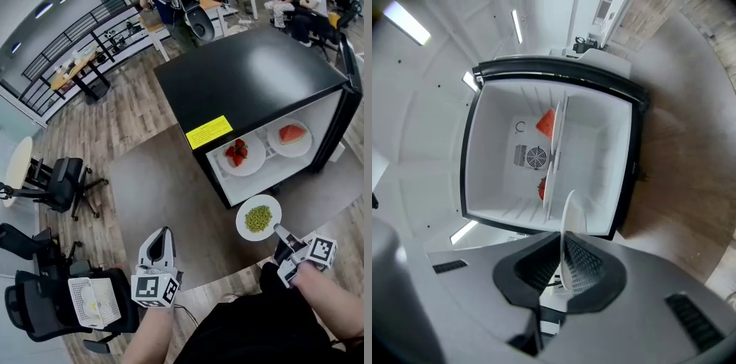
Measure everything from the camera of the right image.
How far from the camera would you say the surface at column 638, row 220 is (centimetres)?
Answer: 21.5 cm
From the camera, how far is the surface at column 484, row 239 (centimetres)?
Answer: 321.4 cm
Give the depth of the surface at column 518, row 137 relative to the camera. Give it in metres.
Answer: 0.435 m
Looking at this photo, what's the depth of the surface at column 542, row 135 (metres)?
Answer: 0.433 m
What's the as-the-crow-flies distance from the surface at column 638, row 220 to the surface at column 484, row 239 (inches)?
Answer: 175.7 in
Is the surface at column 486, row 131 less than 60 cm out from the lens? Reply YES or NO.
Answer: YES
